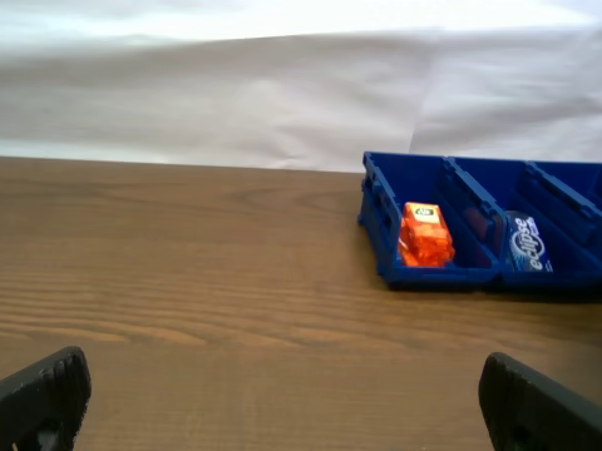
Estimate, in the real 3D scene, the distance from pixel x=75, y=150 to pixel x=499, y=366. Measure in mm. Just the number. 664
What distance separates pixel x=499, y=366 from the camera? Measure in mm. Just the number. 88
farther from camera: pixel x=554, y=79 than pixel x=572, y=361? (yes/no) Yes.
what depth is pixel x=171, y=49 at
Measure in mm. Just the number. 540
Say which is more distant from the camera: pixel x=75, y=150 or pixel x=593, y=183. pixel x=75, y=150
